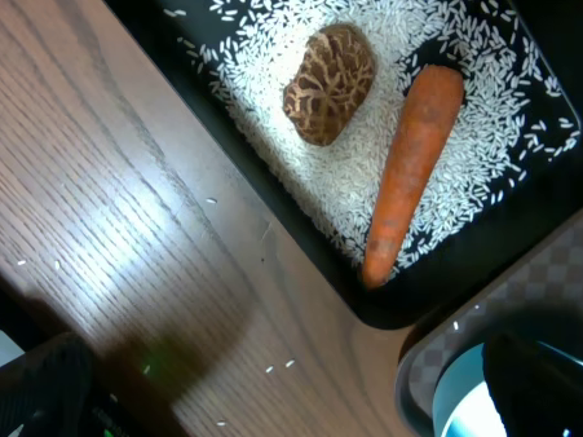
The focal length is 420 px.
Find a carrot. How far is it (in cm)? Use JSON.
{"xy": [434, 96], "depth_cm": 22.1}
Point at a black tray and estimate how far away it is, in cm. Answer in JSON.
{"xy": [432, 287], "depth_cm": 26.2}
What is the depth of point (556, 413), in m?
0.073
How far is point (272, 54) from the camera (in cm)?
24.1
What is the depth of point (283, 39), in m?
0.239
